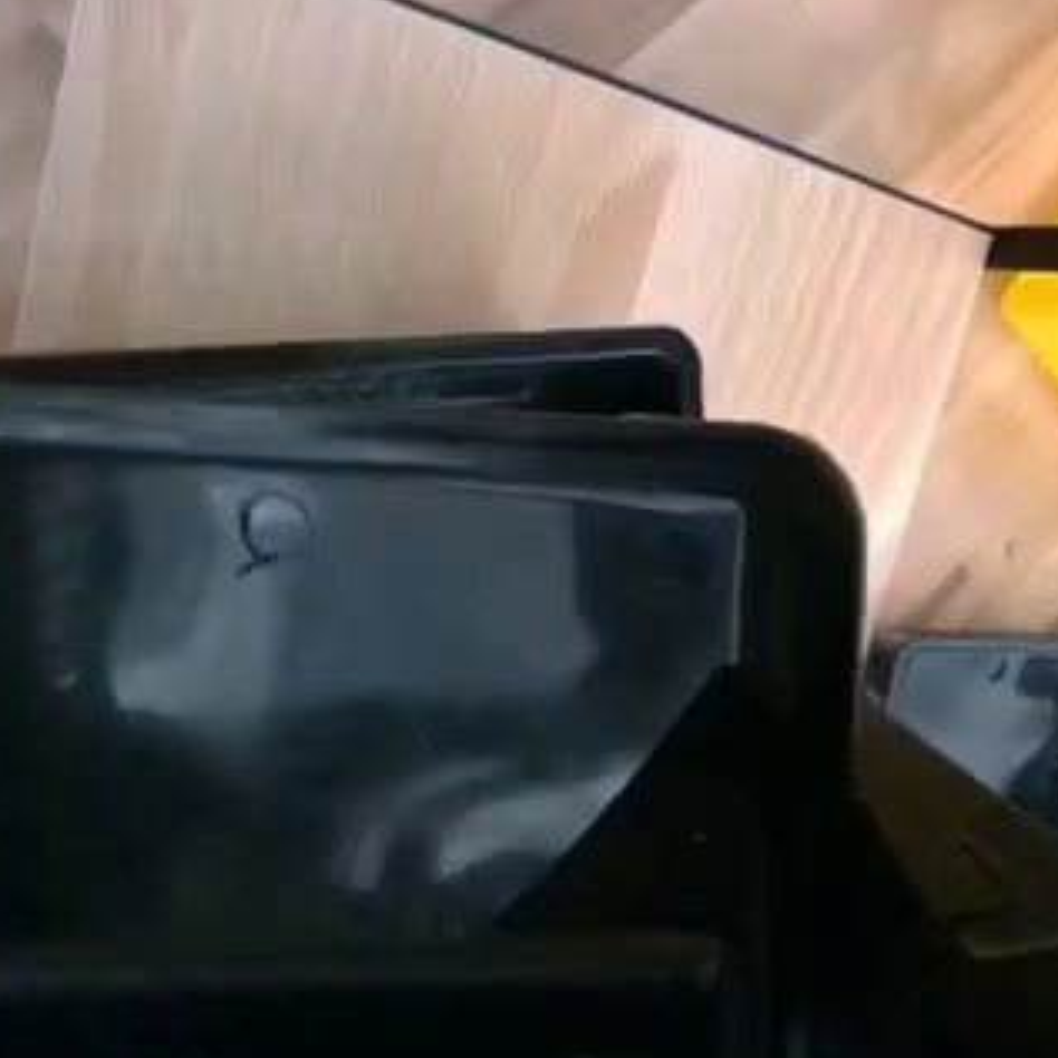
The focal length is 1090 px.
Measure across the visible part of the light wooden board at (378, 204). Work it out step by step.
Physical span ≈ 19.8 cm
Opposite edges: (58, 120), (952, 355)
Span in the image = √((952 − 58)² + (355 − 120)²) = 924 px
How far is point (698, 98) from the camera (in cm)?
27.7
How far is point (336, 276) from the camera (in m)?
0.212
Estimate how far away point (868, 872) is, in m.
0.071
